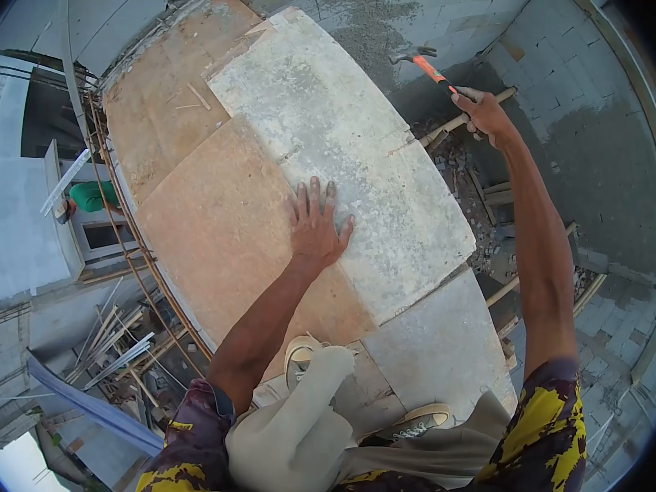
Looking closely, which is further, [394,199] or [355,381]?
[355,381]

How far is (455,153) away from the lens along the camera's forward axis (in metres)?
4.254

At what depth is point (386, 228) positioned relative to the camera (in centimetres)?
49.3

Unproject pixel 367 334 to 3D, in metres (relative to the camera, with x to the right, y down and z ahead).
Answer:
(0.087, 0.191, 0.521)

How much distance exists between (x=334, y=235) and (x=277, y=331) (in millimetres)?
200

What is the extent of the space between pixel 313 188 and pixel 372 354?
37.9 centimetres

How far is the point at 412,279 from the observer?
0.506 metres

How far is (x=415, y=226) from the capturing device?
0.493 meters

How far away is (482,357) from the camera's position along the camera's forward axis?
1.693 ft

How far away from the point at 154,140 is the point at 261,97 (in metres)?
0.303

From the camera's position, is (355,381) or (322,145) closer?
(322,145)

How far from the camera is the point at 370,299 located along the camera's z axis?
0.512 meters

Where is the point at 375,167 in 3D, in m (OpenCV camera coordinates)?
(0.095, -0.155, 0.479)

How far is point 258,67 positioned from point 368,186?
361mm

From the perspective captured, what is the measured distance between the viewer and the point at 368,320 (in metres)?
0.515

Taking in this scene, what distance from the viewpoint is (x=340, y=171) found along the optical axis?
483mm

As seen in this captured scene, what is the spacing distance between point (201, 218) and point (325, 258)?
0.282 meters

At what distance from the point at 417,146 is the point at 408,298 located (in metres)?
0.318

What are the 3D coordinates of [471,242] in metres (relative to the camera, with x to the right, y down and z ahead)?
(0.317, -0.007, 0.492)

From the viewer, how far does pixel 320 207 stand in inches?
18.54
